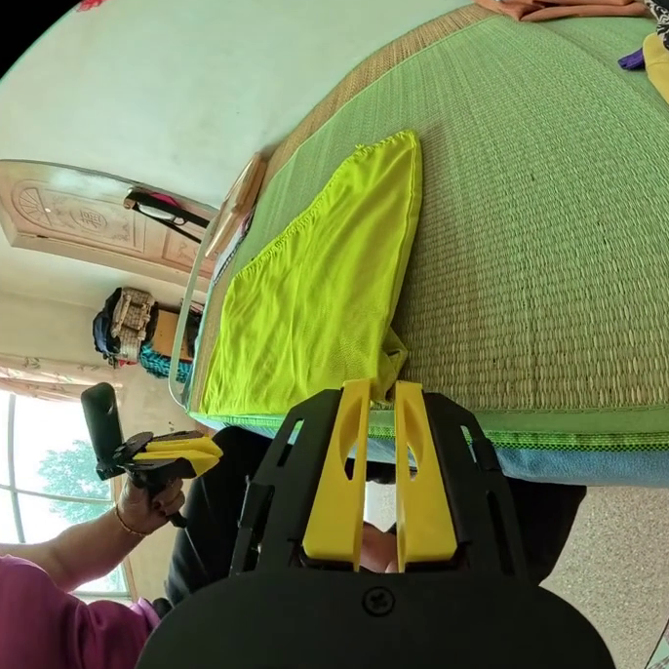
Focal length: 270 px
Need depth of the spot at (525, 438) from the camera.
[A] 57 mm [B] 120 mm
[B]
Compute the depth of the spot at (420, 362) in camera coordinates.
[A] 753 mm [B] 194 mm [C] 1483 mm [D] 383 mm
[B]
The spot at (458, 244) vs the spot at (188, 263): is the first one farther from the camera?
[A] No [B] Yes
[A]
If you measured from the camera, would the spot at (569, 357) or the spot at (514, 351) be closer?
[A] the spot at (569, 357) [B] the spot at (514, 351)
[A]
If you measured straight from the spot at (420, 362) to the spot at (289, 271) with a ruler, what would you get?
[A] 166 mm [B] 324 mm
[B]
